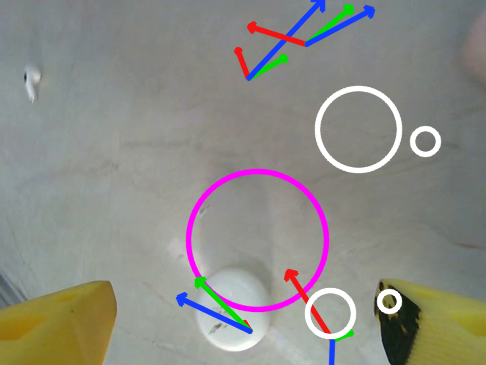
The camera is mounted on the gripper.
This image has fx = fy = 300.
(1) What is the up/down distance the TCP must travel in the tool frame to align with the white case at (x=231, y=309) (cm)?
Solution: I'd say 7 centimetres down.
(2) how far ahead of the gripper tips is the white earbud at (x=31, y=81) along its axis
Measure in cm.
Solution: Around 24 centimetres to go.
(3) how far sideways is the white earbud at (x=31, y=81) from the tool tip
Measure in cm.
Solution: 21 centimetres to the left.
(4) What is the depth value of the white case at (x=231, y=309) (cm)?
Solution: Somewhere near 18 centimetres.
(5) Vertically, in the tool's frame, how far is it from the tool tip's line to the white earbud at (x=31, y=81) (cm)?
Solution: 3 centimetres up.
